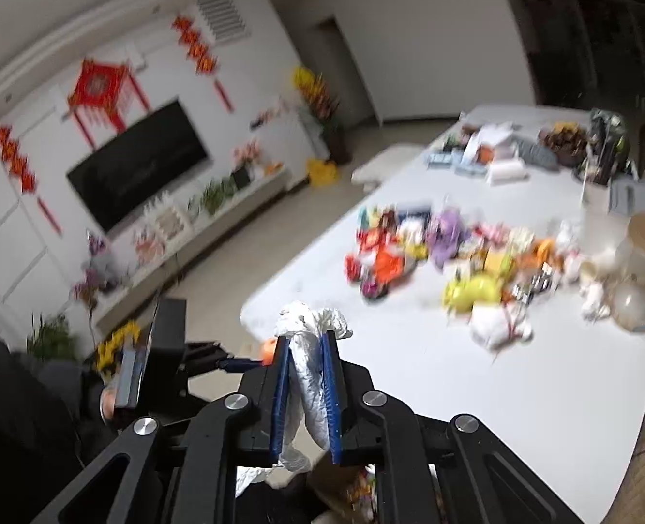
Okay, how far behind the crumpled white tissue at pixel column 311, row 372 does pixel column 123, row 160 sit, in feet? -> 6.1 feet, approximately.
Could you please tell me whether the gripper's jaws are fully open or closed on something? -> The gripper is closed on a crumpled, silvery-white item.
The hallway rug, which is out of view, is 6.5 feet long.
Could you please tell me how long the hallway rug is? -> The hallway rug is 6.5 feet long.
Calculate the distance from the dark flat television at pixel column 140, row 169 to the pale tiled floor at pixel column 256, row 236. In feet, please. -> ~4.1 feet
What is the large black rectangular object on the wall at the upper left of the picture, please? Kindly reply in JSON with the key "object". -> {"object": "television"}
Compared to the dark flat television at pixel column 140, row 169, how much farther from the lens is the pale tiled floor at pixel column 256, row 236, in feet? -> Around 1.9 feet, I think.
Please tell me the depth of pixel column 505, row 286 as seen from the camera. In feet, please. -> 1.3 feet, roughly.
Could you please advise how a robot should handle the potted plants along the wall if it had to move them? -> Keep upright; hold by the pot.
